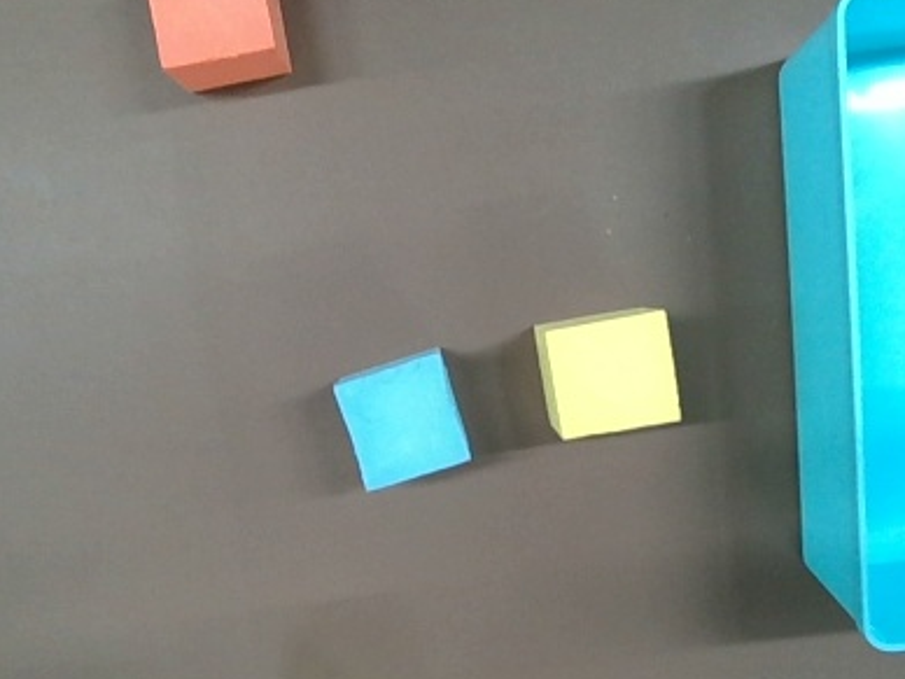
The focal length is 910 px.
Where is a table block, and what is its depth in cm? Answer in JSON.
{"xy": [607, 367], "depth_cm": 47.6}
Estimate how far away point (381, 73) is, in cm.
51.1
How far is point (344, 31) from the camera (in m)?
0.507
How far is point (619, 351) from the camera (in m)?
0.475
